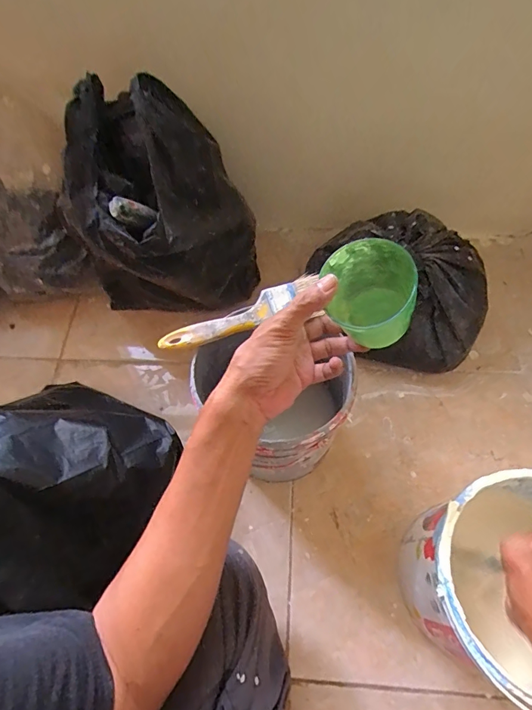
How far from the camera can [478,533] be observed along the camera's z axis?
41.4 centimetres

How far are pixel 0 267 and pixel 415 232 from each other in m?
0.64

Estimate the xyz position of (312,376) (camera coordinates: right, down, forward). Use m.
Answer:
(0.046, 0.021, 0.399)

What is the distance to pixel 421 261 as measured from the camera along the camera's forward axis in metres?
0.55

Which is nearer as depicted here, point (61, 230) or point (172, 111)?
point (172, 111)

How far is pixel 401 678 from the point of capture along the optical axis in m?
0.46

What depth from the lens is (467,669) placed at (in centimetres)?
45.4

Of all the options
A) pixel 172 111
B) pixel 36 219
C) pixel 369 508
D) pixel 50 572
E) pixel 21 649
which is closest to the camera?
pixel 21 649

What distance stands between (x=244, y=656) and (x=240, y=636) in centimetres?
1.5

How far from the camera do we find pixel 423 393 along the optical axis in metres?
0.61

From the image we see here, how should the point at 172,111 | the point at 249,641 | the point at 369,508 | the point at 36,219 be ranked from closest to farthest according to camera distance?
the point at 249,641, the point at 172,111, the point at 369,508, the point at 36,219

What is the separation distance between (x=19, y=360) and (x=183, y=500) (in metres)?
0.49

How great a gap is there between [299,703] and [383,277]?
47.0cm

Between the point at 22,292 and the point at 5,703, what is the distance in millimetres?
585

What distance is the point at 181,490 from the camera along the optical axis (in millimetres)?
333

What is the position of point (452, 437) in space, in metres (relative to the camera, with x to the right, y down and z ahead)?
(0.271, 0.119, 0.584)

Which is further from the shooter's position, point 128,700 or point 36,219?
point 36,219

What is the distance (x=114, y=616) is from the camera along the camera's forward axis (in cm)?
32.0

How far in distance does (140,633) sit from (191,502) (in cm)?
10.1

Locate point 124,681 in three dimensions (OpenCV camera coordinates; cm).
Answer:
(-10.5, 24.3, 30.0)

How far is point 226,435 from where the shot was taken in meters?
0.34

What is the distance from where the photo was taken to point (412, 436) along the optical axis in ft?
1.92

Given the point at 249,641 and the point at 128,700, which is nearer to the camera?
the point at 128,700
